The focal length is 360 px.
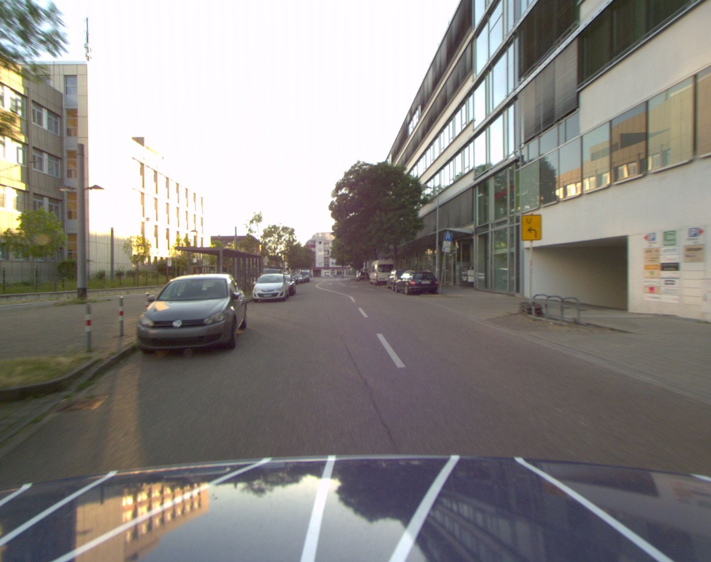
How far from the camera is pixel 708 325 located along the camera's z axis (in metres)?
8.99

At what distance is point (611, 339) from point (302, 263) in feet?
209

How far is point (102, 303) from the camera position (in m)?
14.8

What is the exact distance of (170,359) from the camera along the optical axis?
6.28 meters

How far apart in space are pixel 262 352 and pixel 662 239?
11359 mm

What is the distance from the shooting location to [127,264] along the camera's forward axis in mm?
45675

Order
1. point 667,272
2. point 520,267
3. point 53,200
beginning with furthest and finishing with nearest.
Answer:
point 53,200
point 520,267
point 667,272

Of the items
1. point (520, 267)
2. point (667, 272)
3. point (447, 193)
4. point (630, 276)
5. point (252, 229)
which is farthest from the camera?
point (252, 229)

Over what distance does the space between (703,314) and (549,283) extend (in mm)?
9378

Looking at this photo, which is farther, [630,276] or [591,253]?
[591,253]

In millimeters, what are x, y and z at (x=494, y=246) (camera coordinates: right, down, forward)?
(7745, -1945, 21148)

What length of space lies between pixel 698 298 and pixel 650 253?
6.13 ft

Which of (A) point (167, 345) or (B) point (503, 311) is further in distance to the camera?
(B) point (503, 311)

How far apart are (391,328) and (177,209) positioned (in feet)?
230

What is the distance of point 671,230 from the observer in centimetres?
1054

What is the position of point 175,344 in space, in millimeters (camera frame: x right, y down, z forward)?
(-3098, 1073, 6021)

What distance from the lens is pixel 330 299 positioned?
21020 mm

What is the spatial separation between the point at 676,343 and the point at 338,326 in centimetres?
723

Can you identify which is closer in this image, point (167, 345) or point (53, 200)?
point (167, 345)

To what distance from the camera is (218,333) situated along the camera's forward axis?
645 cm

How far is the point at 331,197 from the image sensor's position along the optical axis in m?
30.3

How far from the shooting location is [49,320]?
33.0ft

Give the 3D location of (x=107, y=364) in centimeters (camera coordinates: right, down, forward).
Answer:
(-431, 144, 605)
